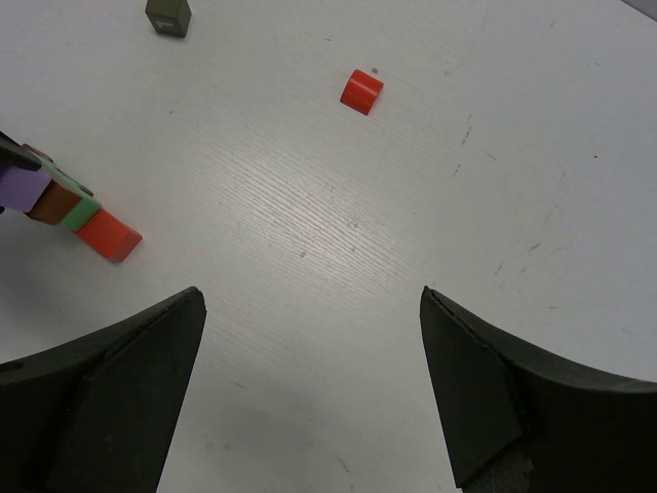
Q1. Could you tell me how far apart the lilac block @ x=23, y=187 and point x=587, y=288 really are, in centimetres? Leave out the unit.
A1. 47.7

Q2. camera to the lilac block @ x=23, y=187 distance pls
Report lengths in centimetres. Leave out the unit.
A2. 25.9

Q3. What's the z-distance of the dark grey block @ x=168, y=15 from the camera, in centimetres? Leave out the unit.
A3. 36.2

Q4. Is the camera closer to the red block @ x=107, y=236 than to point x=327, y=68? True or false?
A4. true

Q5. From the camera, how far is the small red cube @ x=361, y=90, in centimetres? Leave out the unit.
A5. 38.1

